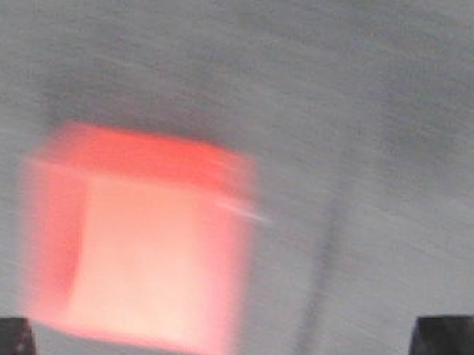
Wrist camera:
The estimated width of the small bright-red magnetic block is 5.2 centimeters.
